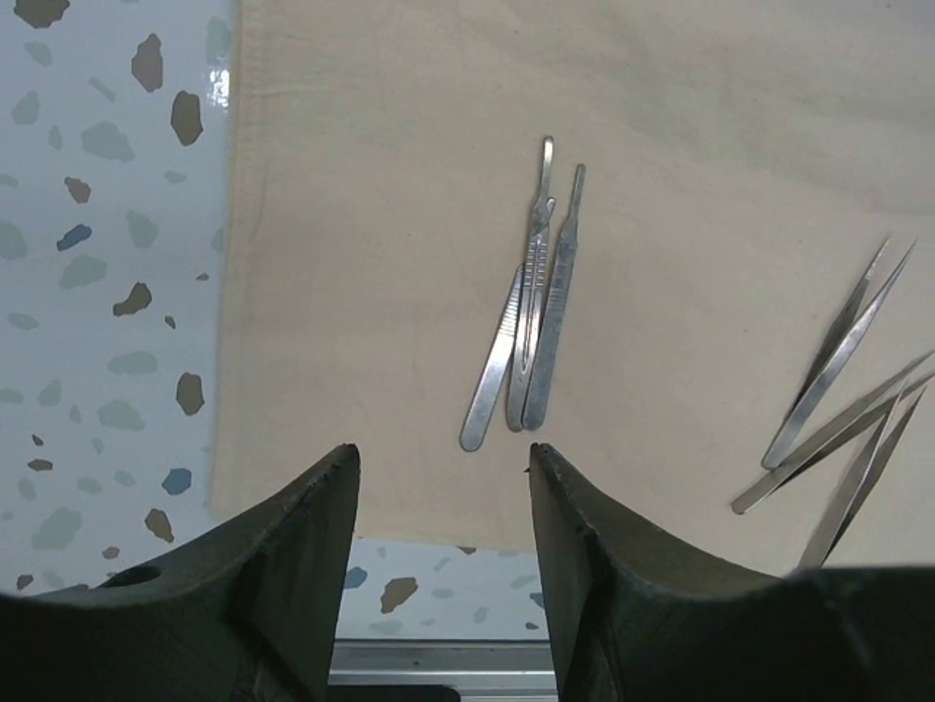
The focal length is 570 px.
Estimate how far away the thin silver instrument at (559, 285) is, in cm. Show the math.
Actual span: about 12.5 cm
Opposite edges: (531, 428), (583, 166)
Apparent span = sqrt((583 - 531)^2 + (428 - 166)^2) = 267 px
Depth = focal length * actual span / apparent span = 570 * 12.5 / 267 = 26.7 cm
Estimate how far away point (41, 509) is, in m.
0.268
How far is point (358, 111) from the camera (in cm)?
23.4
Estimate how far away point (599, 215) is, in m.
0.257
